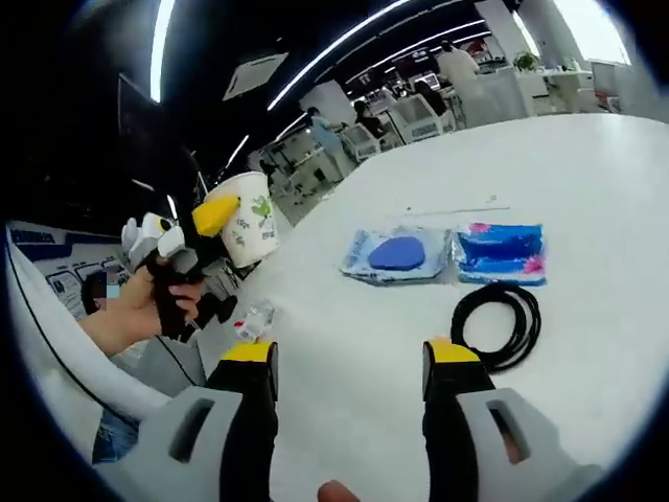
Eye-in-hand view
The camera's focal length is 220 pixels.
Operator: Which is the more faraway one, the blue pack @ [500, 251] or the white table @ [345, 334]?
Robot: white table
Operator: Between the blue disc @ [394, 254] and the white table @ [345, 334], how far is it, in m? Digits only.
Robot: 0.158
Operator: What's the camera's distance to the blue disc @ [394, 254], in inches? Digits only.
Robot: 14.8
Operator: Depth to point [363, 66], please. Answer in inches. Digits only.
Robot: 168.6
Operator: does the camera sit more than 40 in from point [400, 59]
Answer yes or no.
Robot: Yes
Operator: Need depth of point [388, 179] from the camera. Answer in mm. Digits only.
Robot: 723
